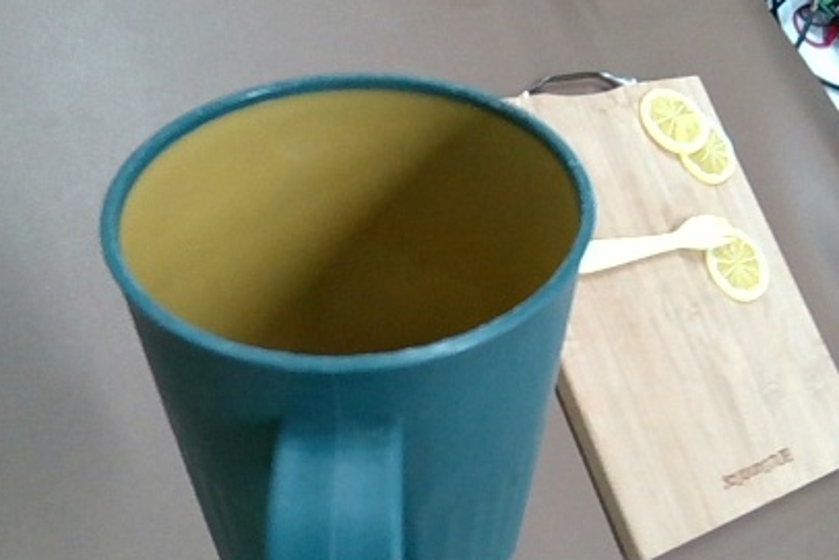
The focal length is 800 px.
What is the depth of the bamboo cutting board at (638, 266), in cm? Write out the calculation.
True size ≈ 32.5 cm
Opposite edges: (558, 96), (753, 509)
Size in pixels = √((753 - 558)² + (509 - 96)²) = 457 px
Distance from the camera = focal length × true size / size in pixels = 800 × 32.5 / 457 = 56.9 cm
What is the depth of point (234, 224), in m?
0.16
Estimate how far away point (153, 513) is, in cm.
41.5
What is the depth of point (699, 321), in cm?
57.4
